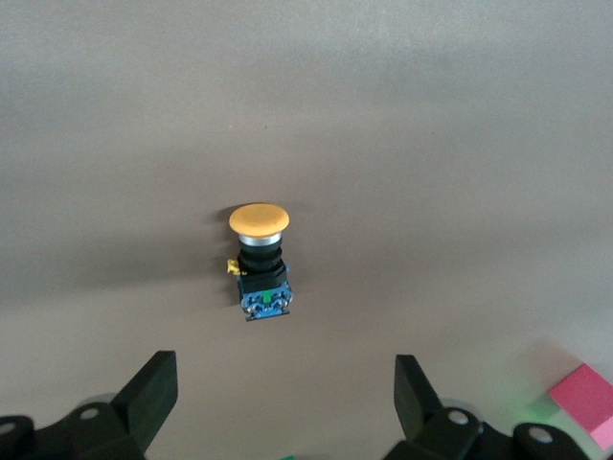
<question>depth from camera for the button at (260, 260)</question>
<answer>0.243 m.</answer>
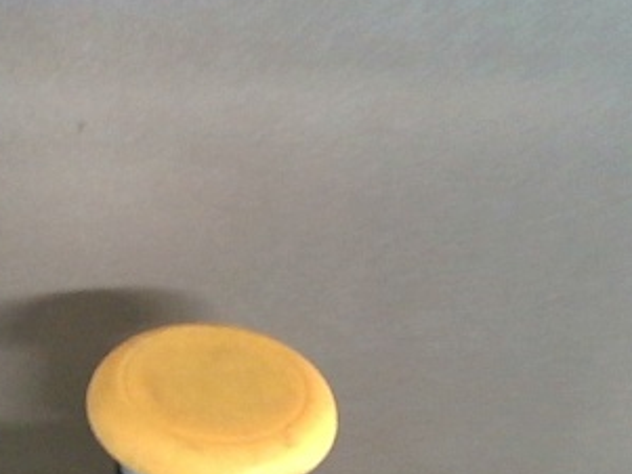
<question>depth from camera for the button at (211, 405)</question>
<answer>0.121 m.</answer>
